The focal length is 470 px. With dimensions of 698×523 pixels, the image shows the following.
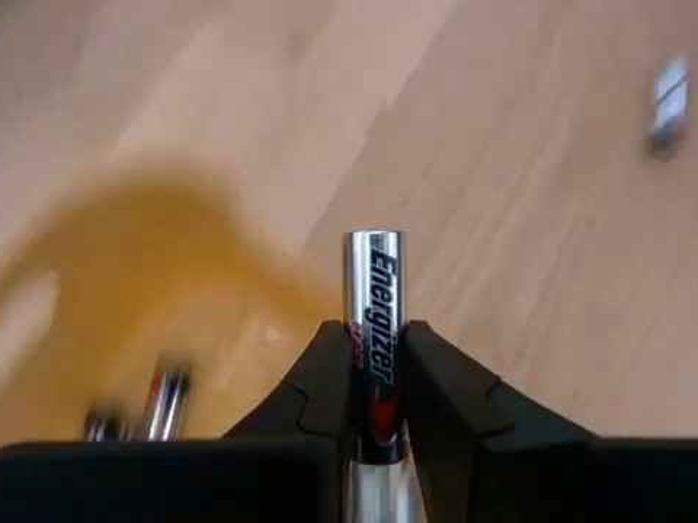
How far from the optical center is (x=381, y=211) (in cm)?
21.2

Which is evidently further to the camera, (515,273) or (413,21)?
(413,21)

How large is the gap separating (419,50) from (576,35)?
0.08 meters

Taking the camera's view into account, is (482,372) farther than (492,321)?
No

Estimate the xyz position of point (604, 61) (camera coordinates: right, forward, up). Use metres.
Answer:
(0.128, 0.240, 0.100)

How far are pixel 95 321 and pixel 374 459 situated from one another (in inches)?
5.78

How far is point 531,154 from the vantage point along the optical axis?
0.738 feet

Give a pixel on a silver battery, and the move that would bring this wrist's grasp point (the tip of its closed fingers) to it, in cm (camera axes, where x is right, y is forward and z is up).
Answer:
(374, 291), offset (-0.1, -1.2, 1.4)

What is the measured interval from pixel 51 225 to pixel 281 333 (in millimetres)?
110

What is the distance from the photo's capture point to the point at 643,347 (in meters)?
0.21

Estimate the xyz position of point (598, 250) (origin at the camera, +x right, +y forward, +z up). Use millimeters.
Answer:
(113, 216, 5)

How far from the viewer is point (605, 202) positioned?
0.22 m

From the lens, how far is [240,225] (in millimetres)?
205

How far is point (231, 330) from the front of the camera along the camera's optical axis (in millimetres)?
193

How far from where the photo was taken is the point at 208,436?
7.16 inches

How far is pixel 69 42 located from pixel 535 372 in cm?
26.1

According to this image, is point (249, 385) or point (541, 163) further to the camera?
point (541, 163)

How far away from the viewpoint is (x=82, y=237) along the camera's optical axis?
0.20 m
